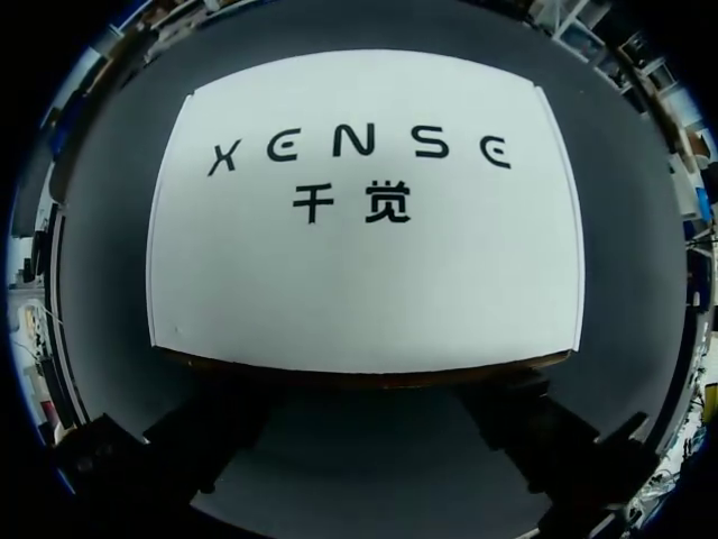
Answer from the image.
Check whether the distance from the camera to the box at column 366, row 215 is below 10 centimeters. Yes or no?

yes

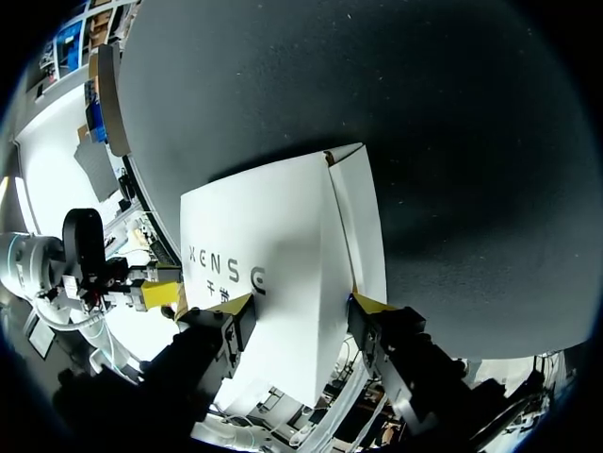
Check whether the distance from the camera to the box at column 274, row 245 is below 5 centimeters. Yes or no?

no

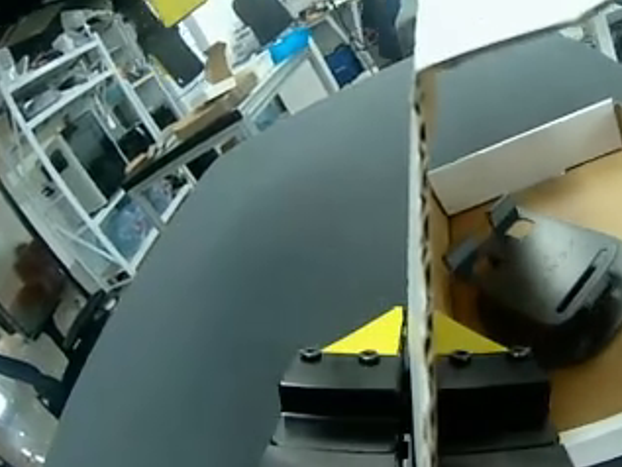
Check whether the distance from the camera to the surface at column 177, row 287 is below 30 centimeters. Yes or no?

no

